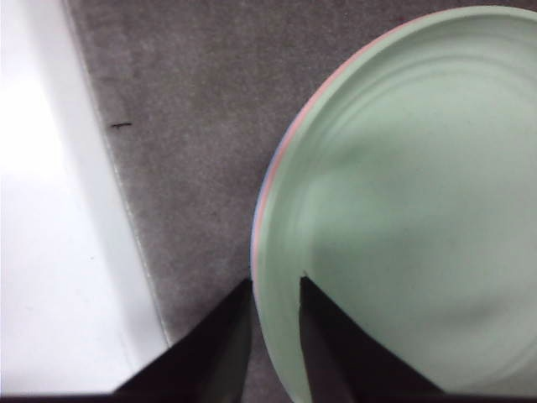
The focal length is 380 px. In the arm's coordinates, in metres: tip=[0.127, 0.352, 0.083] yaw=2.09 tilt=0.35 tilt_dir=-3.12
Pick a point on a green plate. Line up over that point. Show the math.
Green plate: pixel (398, 197)
Spot straight below the gripper: (269, 277)
Error right in the image ≈ 0.060 m
Error up in the image ≈ 0.028 m
Image right, in the arm's axes = (cos(yaw), sin(yaw)) = (cos(2.09), sin(2.09)) = (-0.496, 0.868)
Image up, in the arm's axes = (-sin(yaw), cos(yaw)) = (-0.868, -0.496)
Move = error right · image right + error up · image up = 0.060 · (-0.496, 0.868) + 0.028 · (-0.868, -0.496) = (-0.054, 0.038) m
Target = tip + move = (0.127, 0.352) + (-0.054, 0.038) = (0.073, 0.390) m
Distance to move = √((-0.054)² + 0.038²) = 0.066 m
Lined up before the move (within 0.02 m)? 0.066 ≥ 0.02, so no
